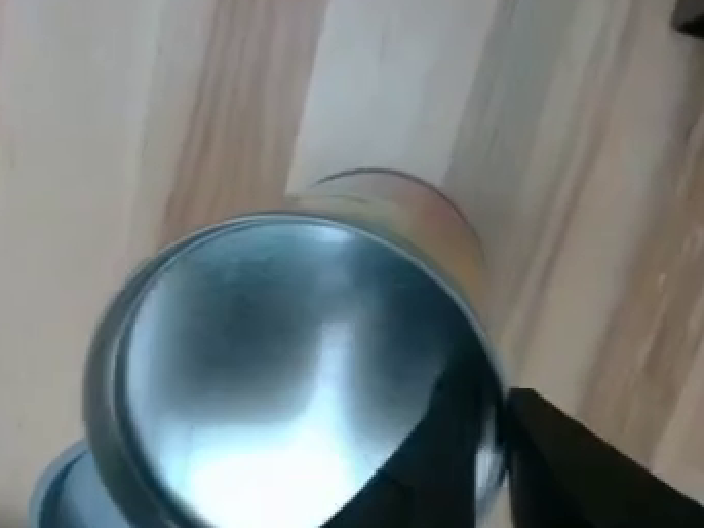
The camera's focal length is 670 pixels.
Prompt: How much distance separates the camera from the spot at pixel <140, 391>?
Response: Estimated at 12.3 cm.

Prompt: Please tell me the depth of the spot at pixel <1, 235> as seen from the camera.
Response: 21.2 cm or so.

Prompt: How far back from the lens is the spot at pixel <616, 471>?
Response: It's roughly 7.0 cm from the lens.

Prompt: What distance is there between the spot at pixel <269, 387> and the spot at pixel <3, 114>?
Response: 13.3 cm

